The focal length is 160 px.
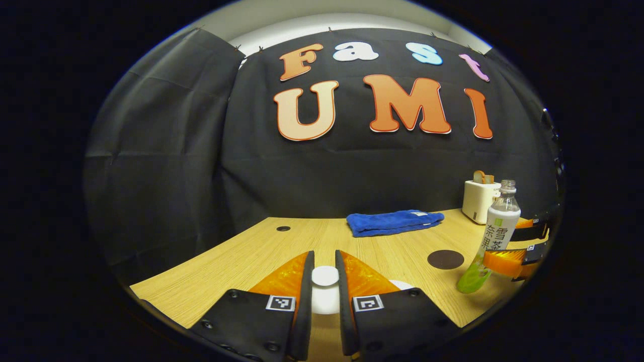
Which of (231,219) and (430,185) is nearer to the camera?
(430,185)

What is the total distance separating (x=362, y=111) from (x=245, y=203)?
0.789 m

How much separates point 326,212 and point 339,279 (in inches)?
24.95

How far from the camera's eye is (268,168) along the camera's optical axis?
0.755 metres

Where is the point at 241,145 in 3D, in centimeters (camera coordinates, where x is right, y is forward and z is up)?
(-44.1, 77.4, 23.3)

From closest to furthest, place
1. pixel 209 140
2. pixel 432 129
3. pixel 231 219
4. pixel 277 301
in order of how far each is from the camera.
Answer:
pixel 277 301 < pixel 432 129 < pixel 209 140 < pixel 231 219

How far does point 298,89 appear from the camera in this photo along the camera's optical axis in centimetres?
68.1

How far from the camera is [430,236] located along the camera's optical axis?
431 mm

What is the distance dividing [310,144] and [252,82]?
635 millimetres

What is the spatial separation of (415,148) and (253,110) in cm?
84.3

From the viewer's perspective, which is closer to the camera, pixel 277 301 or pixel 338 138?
pixel 277 301

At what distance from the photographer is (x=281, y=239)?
20.95 inches

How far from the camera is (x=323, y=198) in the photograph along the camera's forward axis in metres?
0.716

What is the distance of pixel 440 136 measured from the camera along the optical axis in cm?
54.7

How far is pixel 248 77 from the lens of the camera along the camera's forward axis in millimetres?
746

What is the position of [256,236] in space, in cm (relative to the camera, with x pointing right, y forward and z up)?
(-25.2, 54.5, -23.0)

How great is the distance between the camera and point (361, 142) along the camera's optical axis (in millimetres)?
637

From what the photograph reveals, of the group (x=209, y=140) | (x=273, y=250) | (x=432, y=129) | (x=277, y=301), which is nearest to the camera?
(x=277, y=301)

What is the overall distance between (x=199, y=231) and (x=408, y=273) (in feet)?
2.651

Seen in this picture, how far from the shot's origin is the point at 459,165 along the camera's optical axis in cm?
53.9

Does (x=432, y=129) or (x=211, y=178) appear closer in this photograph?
(x=432, y=129)

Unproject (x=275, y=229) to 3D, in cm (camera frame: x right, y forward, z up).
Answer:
(-19.7, 62.7, -21.9)

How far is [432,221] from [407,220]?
10.8 centimetres
